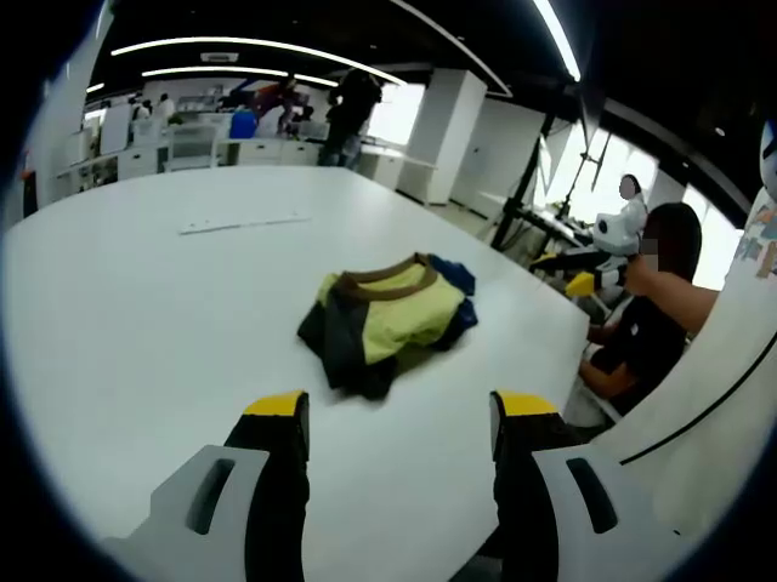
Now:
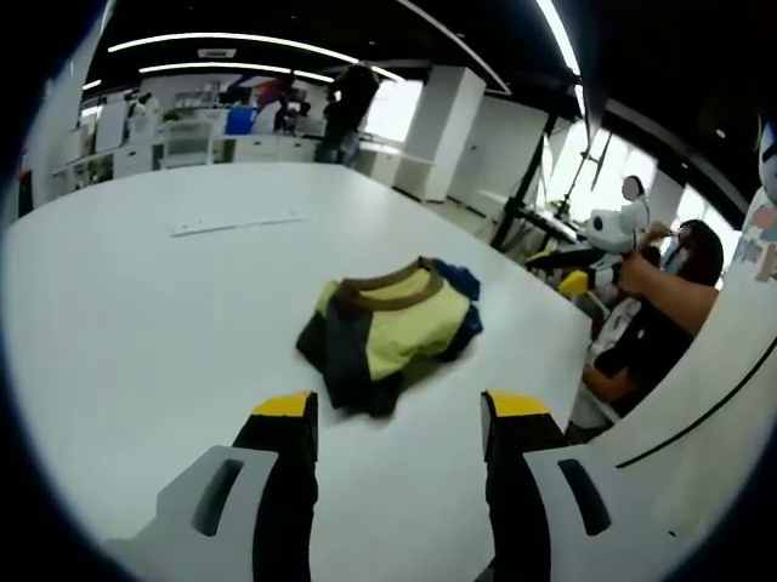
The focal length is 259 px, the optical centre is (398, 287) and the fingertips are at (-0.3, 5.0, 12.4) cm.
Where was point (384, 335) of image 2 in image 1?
[380, 323]
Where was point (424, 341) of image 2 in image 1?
[416, 329]
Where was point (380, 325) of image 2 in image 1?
[376, 314]
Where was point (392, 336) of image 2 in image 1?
[387, 324]
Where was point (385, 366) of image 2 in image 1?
[380, 351]
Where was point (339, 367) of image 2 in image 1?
[336, 354]
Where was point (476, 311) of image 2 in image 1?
[471, 304]
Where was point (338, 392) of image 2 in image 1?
[335, 376]
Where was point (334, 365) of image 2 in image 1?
[332, 351]
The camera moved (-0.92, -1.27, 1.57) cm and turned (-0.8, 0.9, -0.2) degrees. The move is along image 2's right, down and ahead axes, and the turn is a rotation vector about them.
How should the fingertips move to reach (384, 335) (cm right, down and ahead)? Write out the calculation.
Match in image 1: (380, 323)
Lens distortion: small
Corrected for the turn = (380, 323) rotated by (0.8, -0.9, 0.2) degrees = (376, 319)
Parallax in y = 319 − 335 = -16 px
Pixels from centre = 319 − 287 = 32 px
Depth = (focal length × move down − pixels from centre × move ahead) / parallax = (259 × (-1.27) − 32 × 1.57) / (-16) = (-328.93 − 50.24) / (-16) = -379.17 / (-16) = 23.7 cm
Right of the camera = (x − centre x) × depth / focal length = (384 − 398) × 23.7 / 259 = -1.3 cm
Down from the camera = (y − centre y) × depth / focal length = (335 − 287) × 23.7 / 259 = 4.4 cm
From the fingertips = (right, down, depth) − fingertips = (-1.3, 4.4, 23.7) − (-0.3, 5.0, 12.4) = (-1.0, -0.6, 11.3) cm
Between the fingers? no
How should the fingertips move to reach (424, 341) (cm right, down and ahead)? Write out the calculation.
Match in image 1: (416, 329)
Lens distortion: small
Corrected for the turn = (416, 329) rotated by (0.8, -0.9, 0.2) degrees = (412, 325)
Parallax in y = 325 − 341 = -16 px
Pixels from centre = 325 − 287 = 38 px
Depth = (focal length × move down − pixels from centre × move ahead) / parallax = (259 × (-1.27) − 38 × 1.57) / (-16) = (-328.93 − 59.66) / (-16) = -388.59 / (-16) = 24.3 cm
Right of the camera = (x − centre x) × depth / focal length = (424 − 398) × 24.3 / 259 = 2.4 cm
Down from the camera = (y − centre y) × depth / focal length = (341 − 287) × 24.3 / 259 = 5.1 cm
From the fingertips = (right, down, depth) − fingertips = (2.4, 5.1, 24.3) − (-0.3, 5.0, 12.4) = (2.7, 0.1, 11.9) cm
Between the fingers? no
